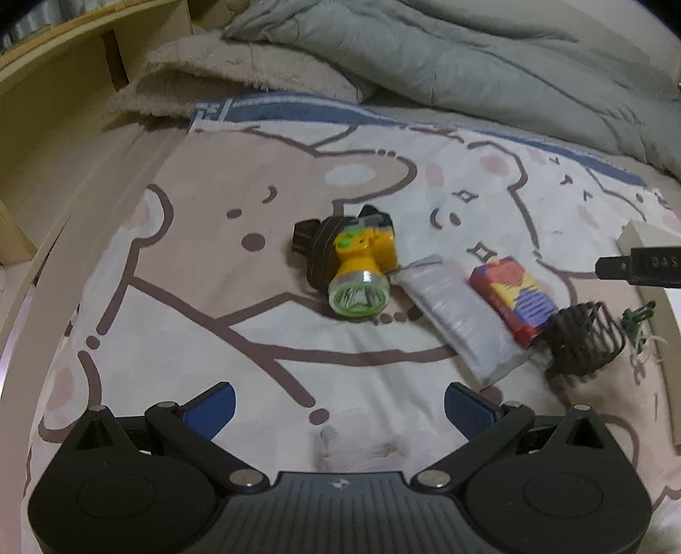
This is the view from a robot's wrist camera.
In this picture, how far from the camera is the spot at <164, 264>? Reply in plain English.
The camera is 27.8 centimetres from the spot at <164, 264>.
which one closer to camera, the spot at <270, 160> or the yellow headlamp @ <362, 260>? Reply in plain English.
Closer: the yellow headlamp @ <362, 260>
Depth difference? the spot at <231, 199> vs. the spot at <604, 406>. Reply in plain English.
Around 12.9 centimetres deeper.
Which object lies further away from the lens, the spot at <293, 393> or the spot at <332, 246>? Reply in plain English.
My answer is the spot at <332, 246>.
